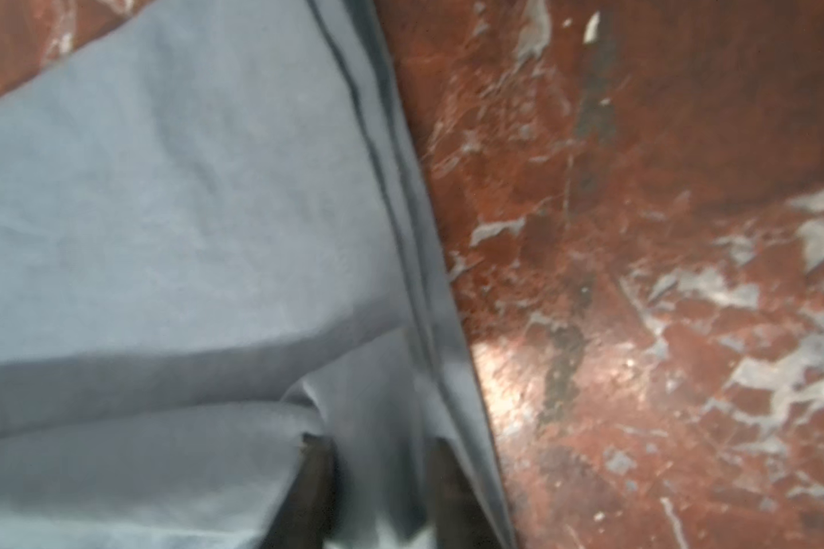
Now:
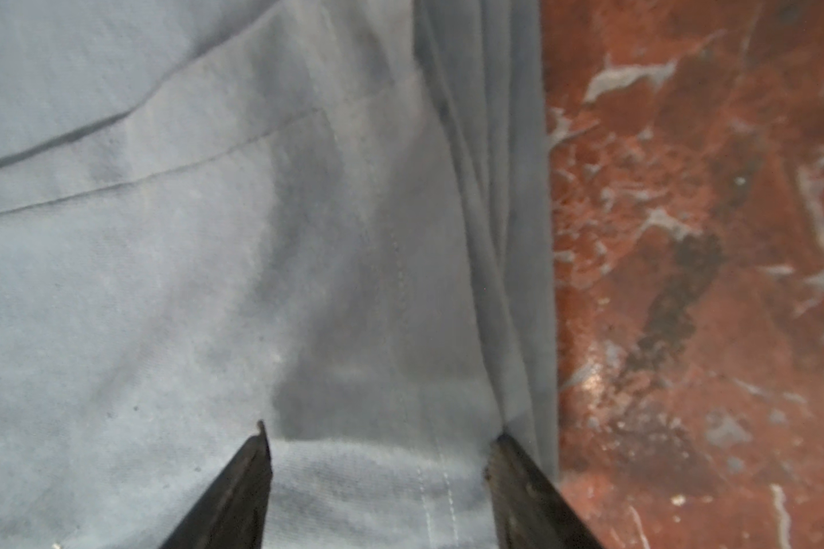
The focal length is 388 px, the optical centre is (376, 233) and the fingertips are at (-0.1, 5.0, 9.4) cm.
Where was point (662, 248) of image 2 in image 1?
[544, 338]
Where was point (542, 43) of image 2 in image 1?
[434, 213]
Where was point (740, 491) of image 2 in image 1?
[639, 505]
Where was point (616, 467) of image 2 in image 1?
[549, 496]
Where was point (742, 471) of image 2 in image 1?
[637, 490]
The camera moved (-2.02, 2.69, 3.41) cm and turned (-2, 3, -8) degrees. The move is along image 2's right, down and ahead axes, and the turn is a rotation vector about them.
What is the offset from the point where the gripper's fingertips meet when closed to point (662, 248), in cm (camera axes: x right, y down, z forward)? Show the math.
Match in image 1: (544, 338)
Lens distortion: small
Without the rotation = (544, 338) rotated by (2, -3, 8) degrees = (504, 342)
Parallax in x = 504 - 662 = -158 px
Pixels from centre = 504 - 376 = 128 px
Depth = (focal length × move right - pixels from centre × move ahead) / parallax = (388 × (-2.02) - 128 × 3.41) / (-158) = (-783.76 - 436.48) / (-158) = -1220.24 / (-158) = 7.7 cm
Right of the camera = (x - centre x) × depth / focal length = (662 - 376) × 7.7 / 388 = 5.7 cm
Down from the camera = (y - centre y) × depth / focal length = (248 - 233) × 7.7 / 388 = 0.3 cm
Offset = (right, down, depth) - fingertips = (5.7, 0.3, 7.7) - (-0.1, 5.0, 9.4) = (5.8, -4.7, -1.7) cm
If I closed now, would that point be between the fingertips? no
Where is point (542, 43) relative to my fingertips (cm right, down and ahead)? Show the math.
Match in image 1: (434, 213)
Lens distortion: small
Without the rotation = (434, 213) rotated by (2, -3, 8) degrees = (417, 206)
Parallax in y = 206 - 43 = 163 px
Pixels from centre = 206 - 233 = -27 px
Depth = (focal length × move down - pixels from centre × move ahead) / parallax = (388 × 2.69 - (-27) × 3.41) / 163 = (1043.72 - (-92.07)) / 163 = 1135.79 / 163 = 7.0 cm
Right of the camera ≈ 3.0 cm
Down from the camera ≈ -3.2 cm
Offset = (right, down, depth) - fingertips = (3.0, -3.2, 7.0) - (-0.1, 5.0, 9.4) = (3.1, -8.2, -2.4) cm
If I closed now, would that point be between the fingertips? no
